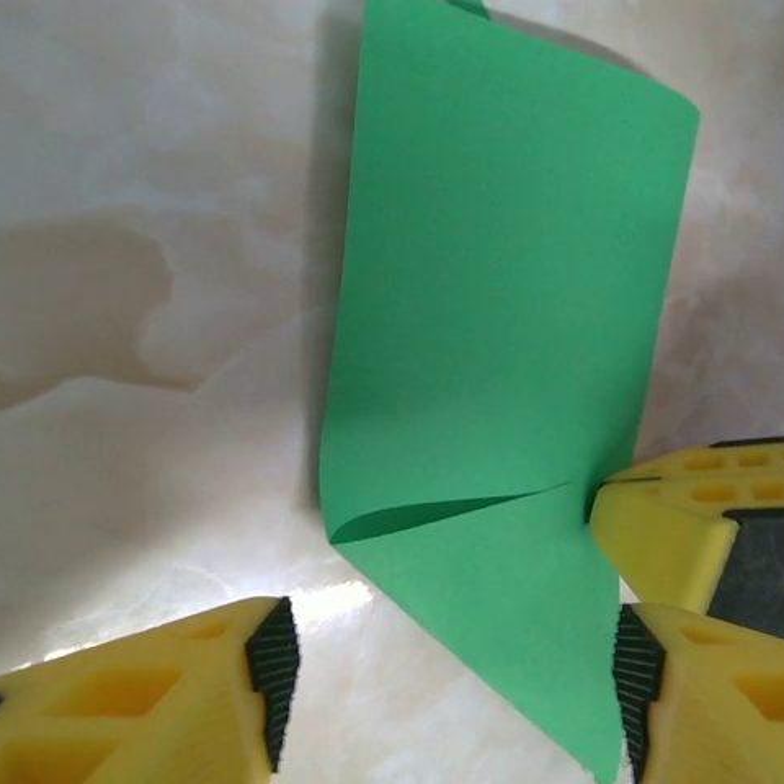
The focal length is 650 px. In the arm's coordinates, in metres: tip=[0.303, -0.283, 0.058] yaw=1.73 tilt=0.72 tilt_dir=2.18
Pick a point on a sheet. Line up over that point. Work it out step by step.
Sheet: pixel (503, 294)
Where the gripper would land: (323, 543)
Offset right in the picture: about 0.043 m
Offset up in the picture: about 0.049 m
Picture right, in the arm's axes = (cos(yaw), sin(yaw)) = (cos(1.73), sin(1.73)) = (-0.159, 0.987)
Picture up, in the arm's axes = (-sin(yaw), cos(yaw)) = (-0.987, -0.159)
Move = offset right * picture right + offset up * picture up = 0.043 * (-0.159, 0.987) + 0.049 * (-0.987, -0.159) = (-0.055, 0.035) m
Goal = tip + move = (0.303, -0.283) + (-0.055, 0.035) = (0.248, -0.248) m
Distance to move = sqrt((-0.055)^2 + 0.035^2) = 0.065 m
Already lined up (within 0.02 m)? 0.065 >= 0.02, so no
